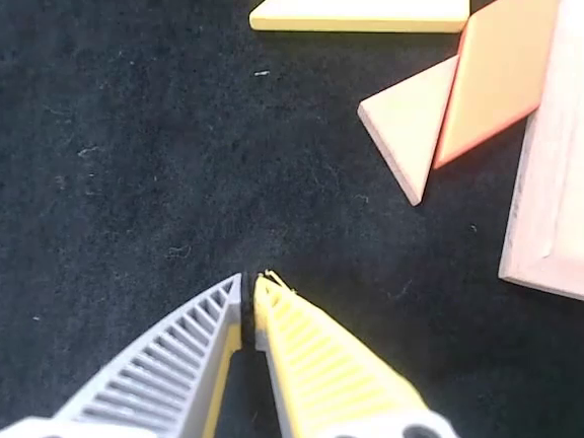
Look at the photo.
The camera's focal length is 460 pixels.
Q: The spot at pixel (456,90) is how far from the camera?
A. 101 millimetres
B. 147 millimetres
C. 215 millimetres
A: B.
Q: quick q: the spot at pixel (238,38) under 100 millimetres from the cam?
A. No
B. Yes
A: A.
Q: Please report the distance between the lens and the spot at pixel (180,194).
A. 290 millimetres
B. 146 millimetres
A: B.
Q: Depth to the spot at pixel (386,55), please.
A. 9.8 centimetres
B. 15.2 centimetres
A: B.
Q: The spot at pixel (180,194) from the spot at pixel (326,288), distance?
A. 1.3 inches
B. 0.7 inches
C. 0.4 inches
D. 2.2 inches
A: D.
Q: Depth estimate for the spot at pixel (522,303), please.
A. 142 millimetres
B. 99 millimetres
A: A.
